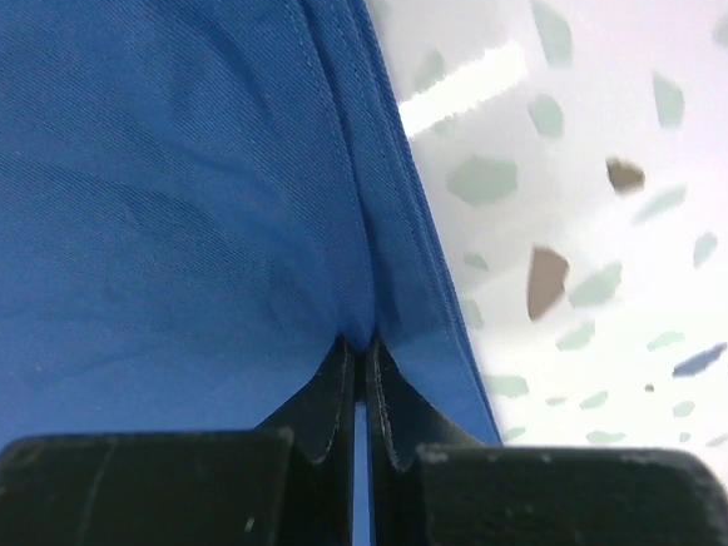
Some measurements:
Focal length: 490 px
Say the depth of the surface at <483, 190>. Looks like 0.125 m.
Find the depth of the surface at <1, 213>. About 0.119 m.
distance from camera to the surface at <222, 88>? It's roughly 0.105 m from the lens.
